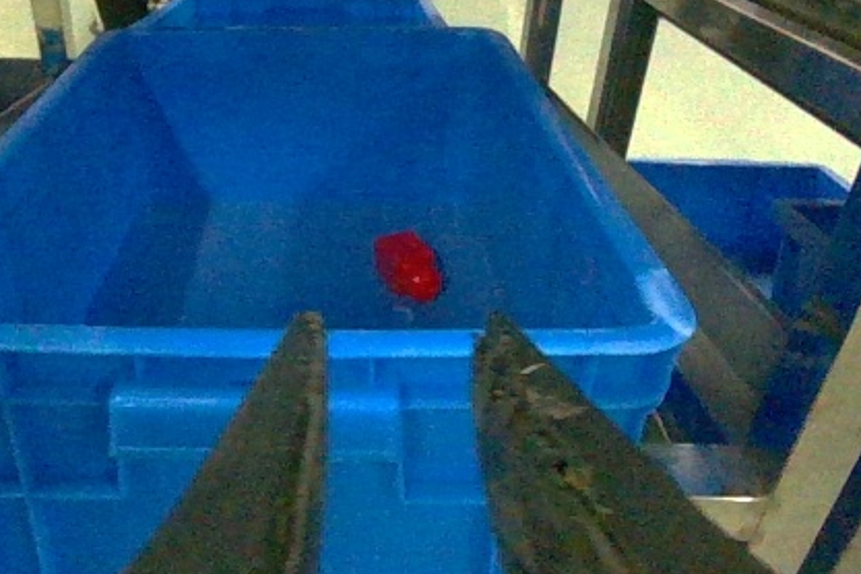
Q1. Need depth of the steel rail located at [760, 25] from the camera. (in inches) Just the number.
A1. 29.8

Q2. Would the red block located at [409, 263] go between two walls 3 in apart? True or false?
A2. True

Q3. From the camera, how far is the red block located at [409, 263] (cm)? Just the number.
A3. 60.6

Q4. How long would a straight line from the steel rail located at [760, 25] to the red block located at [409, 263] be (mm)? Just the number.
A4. 425

